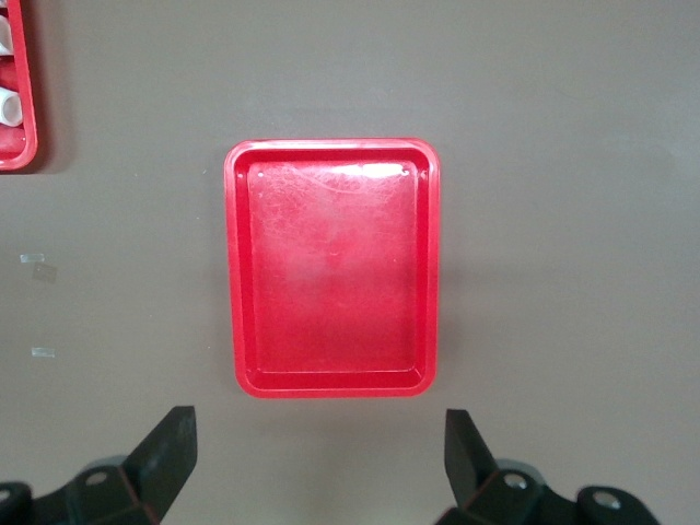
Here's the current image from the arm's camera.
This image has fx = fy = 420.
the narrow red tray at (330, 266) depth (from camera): 0.561 meters
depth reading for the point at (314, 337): 0.576 meters
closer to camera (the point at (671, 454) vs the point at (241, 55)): the point at (241, 55)
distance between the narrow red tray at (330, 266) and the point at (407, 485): 0.339 meters
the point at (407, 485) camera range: 0.610 meters
